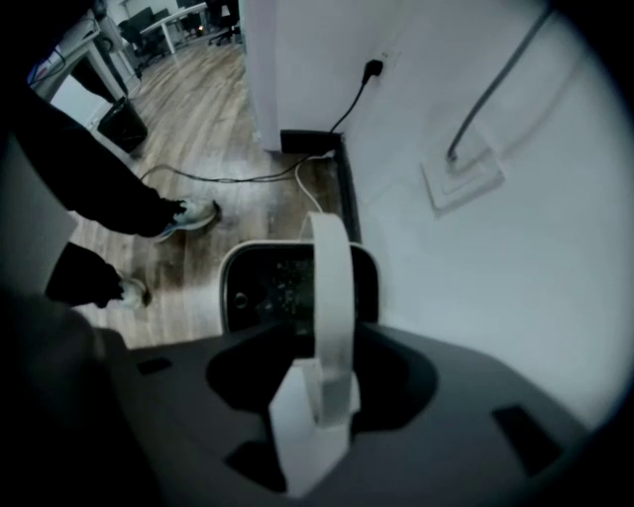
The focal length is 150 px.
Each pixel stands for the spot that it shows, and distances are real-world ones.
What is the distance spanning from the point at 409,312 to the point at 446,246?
0.374 ft

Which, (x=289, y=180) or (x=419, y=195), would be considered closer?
(x=419, y=195)

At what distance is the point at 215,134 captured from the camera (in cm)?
46.1

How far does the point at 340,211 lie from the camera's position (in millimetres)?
460

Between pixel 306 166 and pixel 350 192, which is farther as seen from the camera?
pixel 306 166

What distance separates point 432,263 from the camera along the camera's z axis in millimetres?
157

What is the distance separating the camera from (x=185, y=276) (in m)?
0.37

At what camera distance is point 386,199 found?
9.75 inches

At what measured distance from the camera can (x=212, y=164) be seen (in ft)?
1.44

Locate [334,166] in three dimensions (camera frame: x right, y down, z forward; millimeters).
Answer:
(57, -296, 492)

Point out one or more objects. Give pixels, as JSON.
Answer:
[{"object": "cable", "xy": [239, 180]}, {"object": "container", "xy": [257, 290]}, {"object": "white handle", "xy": [328, 288]}, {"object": "wall", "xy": [476, 248]}, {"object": "floor", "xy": [197, 130]}]

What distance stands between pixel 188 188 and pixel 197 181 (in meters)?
0.04

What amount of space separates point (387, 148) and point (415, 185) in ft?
0.34

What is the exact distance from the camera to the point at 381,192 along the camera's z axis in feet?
0.85

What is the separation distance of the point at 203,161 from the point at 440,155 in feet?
2.26

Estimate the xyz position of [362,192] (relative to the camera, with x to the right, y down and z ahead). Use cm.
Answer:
(10.6, -13.8, 34.1)

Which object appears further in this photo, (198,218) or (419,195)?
(198,218)

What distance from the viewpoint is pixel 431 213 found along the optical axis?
0.15 meters
